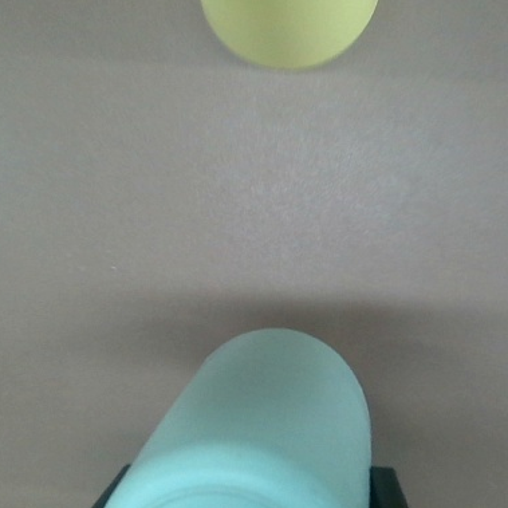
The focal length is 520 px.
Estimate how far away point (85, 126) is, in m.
0.223
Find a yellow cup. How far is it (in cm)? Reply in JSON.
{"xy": [274, 22], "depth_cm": 17.9}
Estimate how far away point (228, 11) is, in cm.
18.2
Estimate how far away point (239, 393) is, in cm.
13.1
